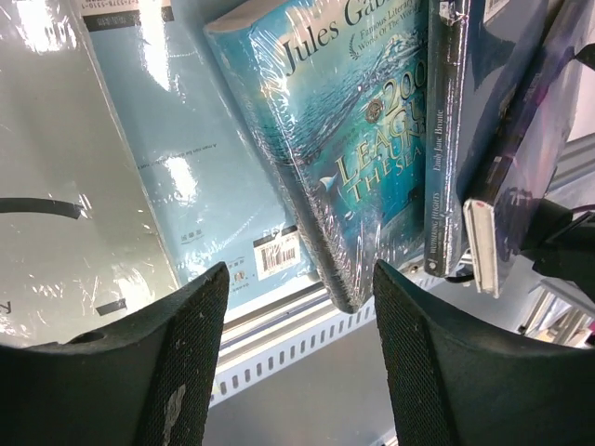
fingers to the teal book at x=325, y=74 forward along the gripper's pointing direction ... 72 millimeters.
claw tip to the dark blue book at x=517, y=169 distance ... 191 millimeters.
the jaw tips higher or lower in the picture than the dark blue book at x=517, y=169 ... Lower.
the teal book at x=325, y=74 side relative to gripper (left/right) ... Right.
